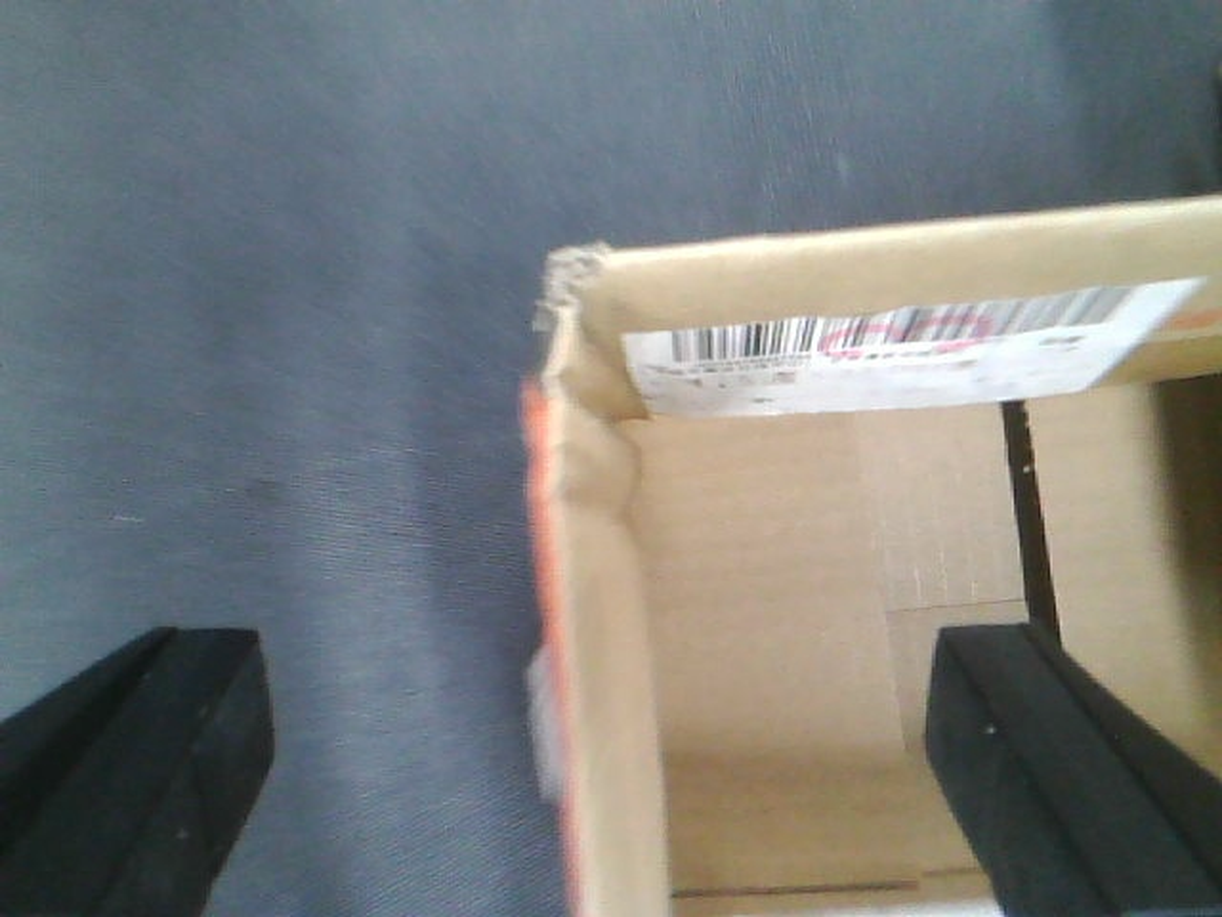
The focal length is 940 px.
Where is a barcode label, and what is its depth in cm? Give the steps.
Location: (898, 344)
Opposite edges: (636, 386), (1147, 334)
Span in the image = sqrt((1147 - 636)^2 + (386 - 334)^2) = 514 px
Real span ≈ 10.4 cm
Depth = focal length * real span / span in the image = 940 * 10.4 / 514 = 19.0 cm
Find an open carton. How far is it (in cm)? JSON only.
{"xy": [802, 575], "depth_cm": 30.4}
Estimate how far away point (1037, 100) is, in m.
0.300
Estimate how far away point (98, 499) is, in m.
0.314
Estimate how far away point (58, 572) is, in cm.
31.3
